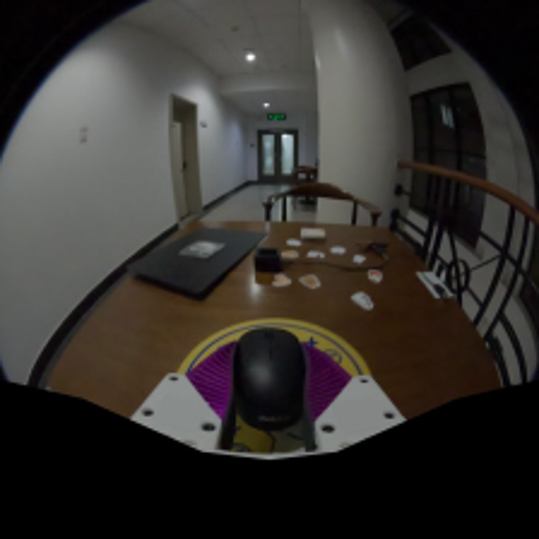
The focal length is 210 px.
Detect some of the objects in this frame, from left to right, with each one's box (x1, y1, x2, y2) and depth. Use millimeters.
- black laptop: [128, 229, 267, 298], 412 mm
- small black box: [255, 248, 282, 272], 405 mm
- wooden chair: [262, 183, 383, 226], 1248 mm
- paper sticker: [272, 274, 291, 286], 389 mm
- paper sticker: [298, 274, 320, 289], 388 mm
- paper sticker: [351, 291, 373, 310], 332 mm
- paper sticker: [368, 270, 383, 284], 396 mm

